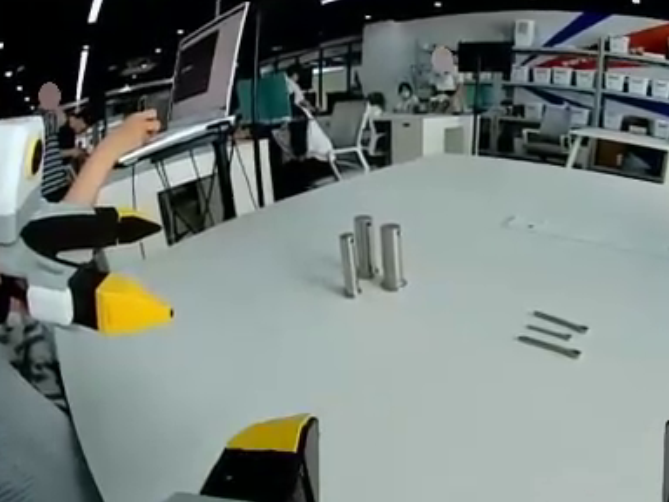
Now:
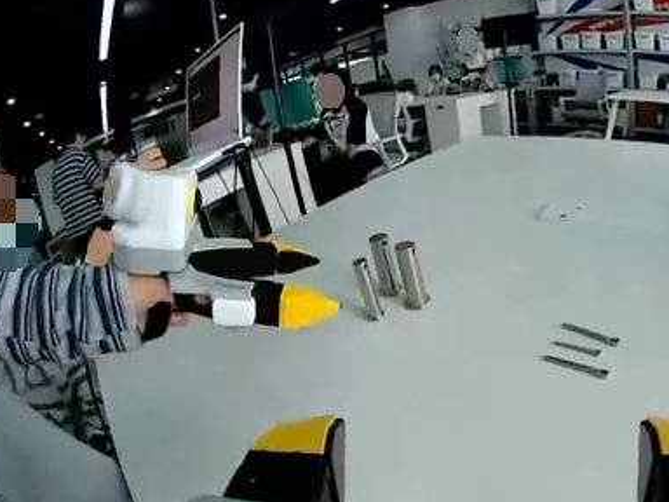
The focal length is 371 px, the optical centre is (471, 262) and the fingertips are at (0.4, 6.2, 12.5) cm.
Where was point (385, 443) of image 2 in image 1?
[364, 410]
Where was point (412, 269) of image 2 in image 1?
[394, 251]
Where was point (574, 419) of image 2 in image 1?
[549, 391]
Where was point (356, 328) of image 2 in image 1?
[332, 304]
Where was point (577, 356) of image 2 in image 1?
[550, 338]
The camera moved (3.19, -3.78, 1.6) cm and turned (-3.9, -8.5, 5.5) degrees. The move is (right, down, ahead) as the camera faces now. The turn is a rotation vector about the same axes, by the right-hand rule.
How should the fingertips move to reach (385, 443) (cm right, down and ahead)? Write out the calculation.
Match in image 1: (364, 410)
Lens distortion: too large to triangulate
Estimated depth ~ 22.4 cm
Right of the camera ~ -5.8 cm
Down from the camera ~ 12.2 cm
From the fingertips = (right, down, depth) - fingertips = (-5.8, 12.2, 22.4) - (0.4, 6.2, 12.5) = (-6.2, 6.0, 9.9) cm
Between the fingers? no
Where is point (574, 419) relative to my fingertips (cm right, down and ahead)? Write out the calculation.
Match in image 1: (549, 391)
Lens distortion: too large to triangulate
Estimated depth ~ 22.5 cm
Right of the camera ~ 6.8 cm
Down from the camera ~ 10.4 cm
From the fingertips = (right, down, depth) - fingertips = (6.8, 10.4, 22.5) - (0.4, 6.2, 12.5) = (6.4, 4.2, 10.0) cm
Between the fingers? no
